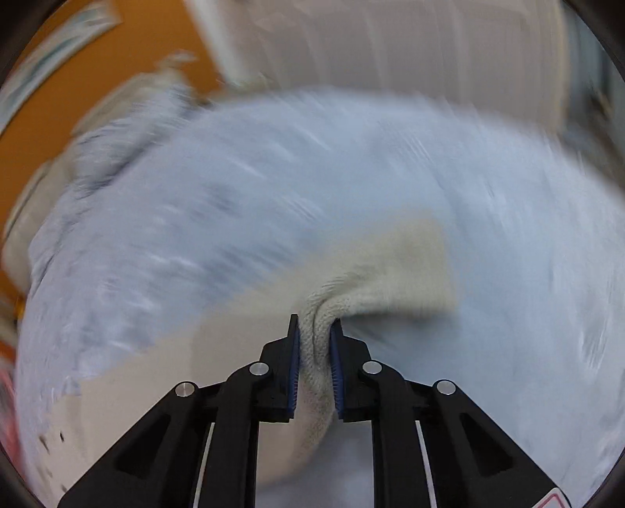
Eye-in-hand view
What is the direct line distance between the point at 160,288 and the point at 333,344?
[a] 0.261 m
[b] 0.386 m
a
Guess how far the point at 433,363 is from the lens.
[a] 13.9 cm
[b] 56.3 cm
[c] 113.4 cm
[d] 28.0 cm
a
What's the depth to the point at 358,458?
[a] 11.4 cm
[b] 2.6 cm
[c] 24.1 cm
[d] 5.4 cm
a
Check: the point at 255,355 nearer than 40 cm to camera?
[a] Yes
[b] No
a
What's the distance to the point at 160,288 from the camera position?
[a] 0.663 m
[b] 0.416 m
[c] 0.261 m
c
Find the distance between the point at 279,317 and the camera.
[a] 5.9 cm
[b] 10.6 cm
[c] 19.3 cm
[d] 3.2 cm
c
